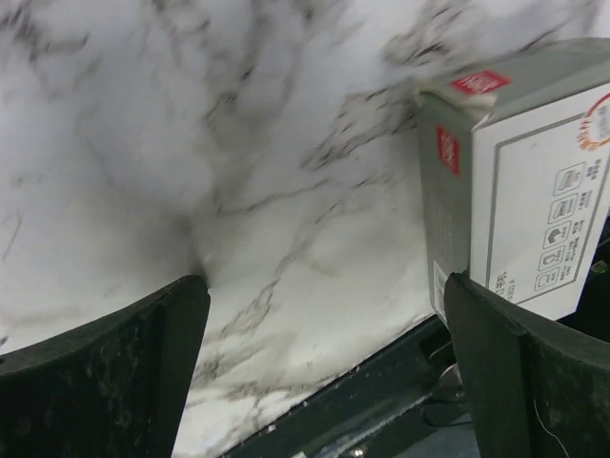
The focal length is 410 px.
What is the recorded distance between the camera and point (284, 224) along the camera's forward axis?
0.147 metres

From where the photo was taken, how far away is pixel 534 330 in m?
0.087

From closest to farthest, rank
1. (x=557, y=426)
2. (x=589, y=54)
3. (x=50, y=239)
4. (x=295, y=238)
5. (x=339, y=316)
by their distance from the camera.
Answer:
(x=557, y=426)
(x=589, y=54)
(x=50, y=239)
(x=295, y=238)
(x=339, y=316)

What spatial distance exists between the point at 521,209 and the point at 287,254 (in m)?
0.082

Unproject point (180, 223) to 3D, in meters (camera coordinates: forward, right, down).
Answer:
(0.137, -0.040, -0.002)

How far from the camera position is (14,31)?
0.096 metres

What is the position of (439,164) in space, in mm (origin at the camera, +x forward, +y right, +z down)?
(126, 42, -20)

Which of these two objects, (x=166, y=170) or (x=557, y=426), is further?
(x=166, y=170)

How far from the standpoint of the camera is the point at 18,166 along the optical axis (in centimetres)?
11.4

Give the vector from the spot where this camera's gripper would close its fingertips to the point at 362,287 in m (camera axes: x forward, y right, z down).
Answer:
(0.030, 0.018, 0.006)

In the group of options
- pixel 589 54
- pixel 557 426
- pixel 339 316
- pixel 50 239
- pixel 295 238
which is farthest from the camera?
pixel 339 316

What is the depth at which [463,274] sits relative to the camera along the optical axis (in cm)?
13.6

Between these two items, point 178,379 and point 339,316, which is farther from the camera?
point 339,316

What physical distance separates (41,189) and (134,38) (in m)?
0.050

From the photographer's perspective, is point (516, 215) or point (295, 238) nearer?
point (516, 215)

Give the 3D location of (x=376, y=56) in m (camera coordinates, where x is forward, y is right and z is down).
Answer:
(0.117, 0.021, -0.049)

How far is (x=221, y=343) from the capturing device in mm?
178

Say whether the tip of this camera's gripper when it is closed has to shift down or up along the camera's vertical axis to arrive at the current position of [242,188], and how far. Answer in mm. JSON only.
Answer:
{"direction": "up", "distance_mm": 33}

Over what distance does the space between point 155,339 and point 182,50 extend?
7.4 centimetres

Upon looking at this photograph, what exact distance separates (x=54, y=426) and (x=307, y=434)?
20.2 centimetres

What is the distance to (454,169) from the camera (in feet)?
0.385

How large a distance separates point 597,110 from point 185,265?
0.444 ft

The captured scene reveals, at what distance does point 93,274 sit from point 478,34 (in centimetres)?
14.3

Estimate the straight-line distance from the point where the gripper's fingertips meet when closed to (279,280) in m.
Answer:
0.022

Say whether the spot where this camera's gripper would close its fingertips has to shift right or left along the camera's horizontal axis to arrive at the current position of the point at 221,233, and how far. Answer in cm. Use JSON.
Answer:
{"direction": "left", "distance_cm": 3.5}

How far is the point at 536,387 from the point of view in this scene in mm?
77

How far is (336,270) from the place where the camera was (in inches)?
6.62
